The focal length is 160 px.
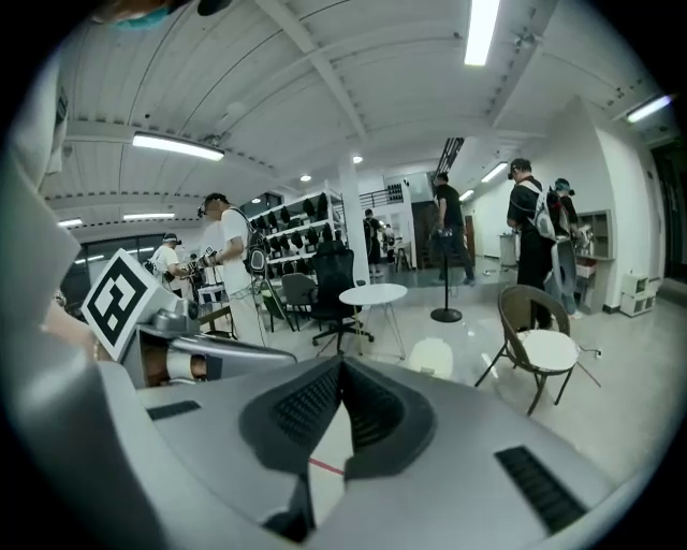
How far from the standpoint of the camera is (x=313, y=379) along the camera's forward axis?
0.077 m

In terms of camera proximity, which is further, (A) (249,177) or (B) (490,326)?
(A) (249,177)

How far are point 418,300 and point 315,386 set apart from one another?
2.638 m

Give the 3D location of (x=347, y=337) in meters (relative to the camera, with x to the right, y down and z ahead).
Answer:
(0.010, 0.717, 1.801)

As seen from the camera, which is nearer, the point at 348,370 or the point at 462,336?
the point at 348,370

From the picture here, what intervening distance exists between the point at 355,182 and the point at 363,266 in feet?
4.495

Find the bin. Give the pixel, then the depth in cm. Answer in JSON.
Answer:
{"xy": [434, 357], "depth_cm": 72.3}

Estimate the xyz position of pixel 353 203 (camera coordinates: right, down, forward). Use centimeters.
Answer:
(11.4, -113.2, 239.8)

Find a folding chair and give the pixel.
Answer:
[543, 345]

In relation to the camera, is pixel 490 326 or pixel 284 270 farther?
pixel 284 270

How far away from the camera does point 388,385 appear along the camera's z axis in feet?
0.244

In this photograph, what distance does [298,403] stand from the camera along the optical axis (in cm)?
6.7

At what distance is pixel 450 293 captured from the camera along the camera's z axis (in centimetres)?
217.6

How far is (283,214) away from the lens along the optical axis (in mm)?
2272

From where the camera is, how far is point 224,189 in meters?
2.898

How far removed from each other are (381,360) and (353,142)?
305.9 cm

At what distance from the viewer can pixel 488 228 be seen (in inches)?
161.28

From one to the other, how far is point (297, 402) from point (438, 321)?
218.6cm

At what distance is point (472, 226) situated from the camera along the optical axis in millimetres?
3364
